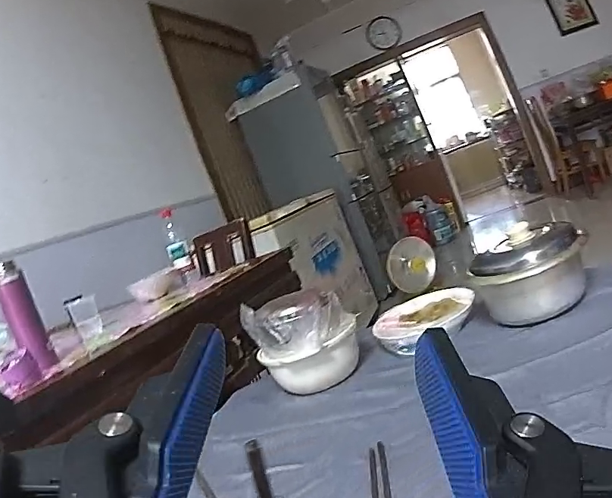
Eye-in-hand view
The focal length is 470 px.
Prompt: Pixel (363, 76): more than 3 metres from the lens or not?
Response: yes

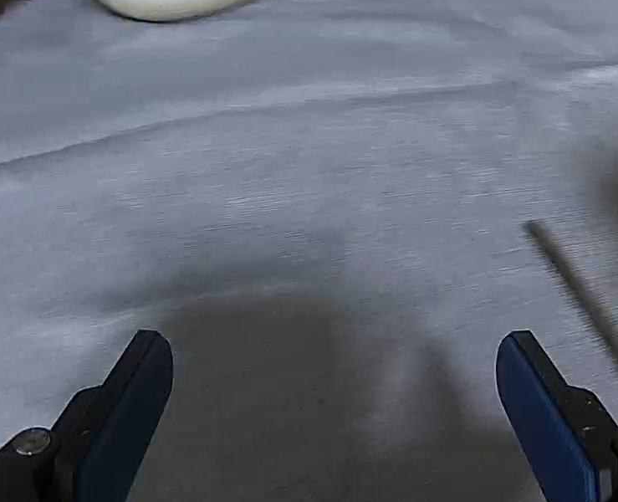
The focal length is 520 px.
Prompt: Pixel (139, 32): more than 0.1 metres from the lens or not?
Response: yes

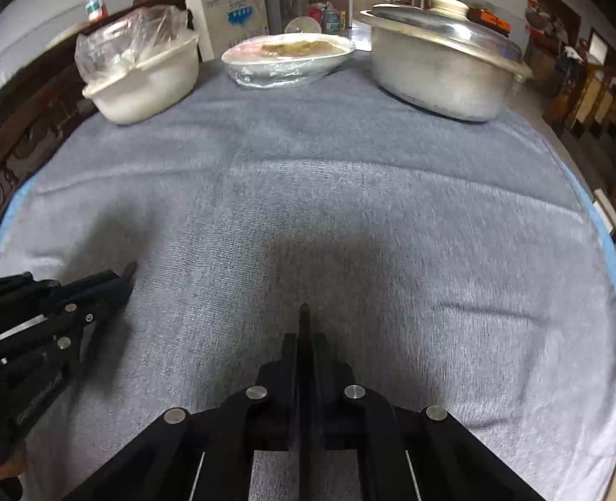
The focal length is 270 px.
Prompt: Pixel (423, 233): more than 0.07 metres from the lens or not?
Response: yes

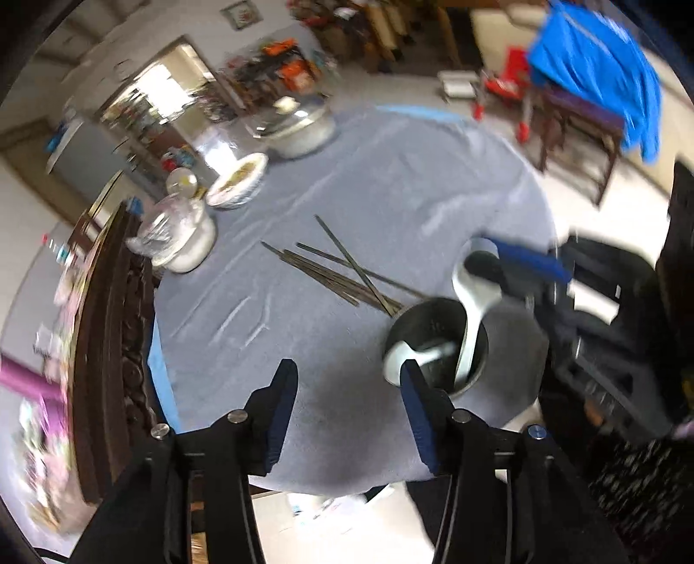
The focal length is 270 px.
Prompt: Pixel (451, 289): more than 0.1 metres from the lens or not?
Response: yes

